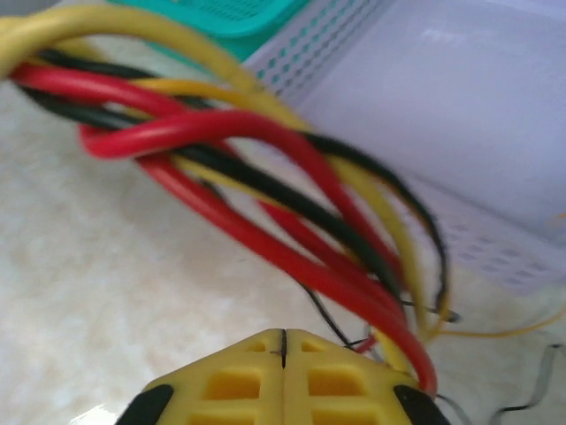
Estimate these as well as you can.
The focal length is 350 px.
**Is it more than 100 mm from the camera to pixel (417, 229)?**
yes

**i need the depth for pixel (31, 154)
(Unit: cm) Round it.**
36

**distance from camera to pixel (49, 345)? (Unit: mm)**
260

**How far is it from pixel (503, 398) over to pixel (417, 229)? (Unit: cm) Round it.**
12

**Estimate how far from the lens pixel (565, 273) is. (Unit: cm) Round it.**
17

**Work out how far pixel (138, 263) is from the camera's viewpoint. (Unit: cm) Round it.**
28

